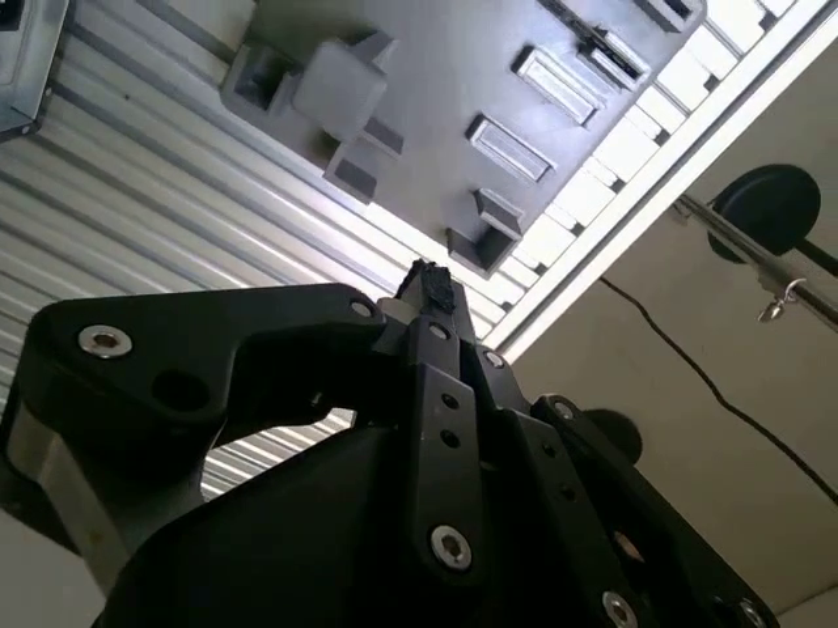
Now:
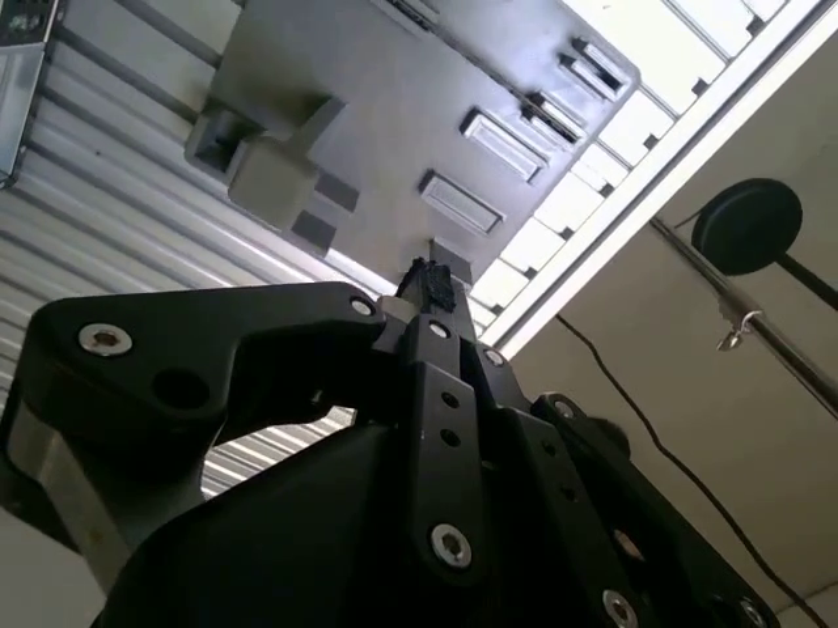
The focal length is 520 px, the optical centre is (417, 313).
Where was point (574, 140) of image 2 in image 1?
[637, 75]
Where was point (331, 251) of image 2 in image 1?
[372, 204]
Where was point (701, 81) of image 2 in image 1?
[769, 14]
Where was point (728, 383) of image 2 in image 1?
[741, 375]
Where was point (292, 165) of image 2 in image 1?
[365, 66]
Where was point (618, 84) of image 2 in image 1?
[687, 11]
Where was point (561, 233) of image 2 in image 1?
[611, 185]
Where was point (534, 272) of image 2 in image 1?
[581, 228]
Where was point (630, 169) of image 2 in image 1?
[688, 114]
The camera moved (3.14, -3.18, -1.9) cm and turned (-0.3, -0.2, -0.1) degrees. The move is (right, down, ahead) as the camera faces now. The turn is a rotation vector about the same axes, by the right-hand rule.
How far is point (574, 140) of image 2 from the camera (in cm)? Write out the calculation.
Same point in image 1: (637, 75)
Lens distortion: small
Corrected for the turn = (637, 75) rotated by (0.3, 0.2, 0.1) degrees = (640, 72)
Disparity in y = 72 - 140 = -68 px
Pixels from centre = 72 - 313 = -241 px
Depth = (focal length · move down - pixels from centre · move ahead) / disparity = (520 · (-3.18) - (-241) · (-1.9)) / (-68) = (-1653.6 - 457.9) / (-68) = -2111.5 / (-68) = 31.1 cm
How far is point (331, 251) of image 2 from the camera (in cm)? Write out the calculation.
Same point in image 1: (372, 204)
Lens distortion: small
Corrected for the turn = (372, 204) rotated by (0.3, 0.2, 0.1) degrees = (374, 201)
Disparity in y = 201 - 251 = -50 px
Pixels from centre = 201 - 313 = -112 px
Depth = (focal length · move down - pixels from centre · move ahead) / disparity = (520 · (-3.18) - (-112) · (-1.9)) / (-50) = (-1653.6 - 212.8) / (-50) = -1866.4 / (-50) = 37.3 cm
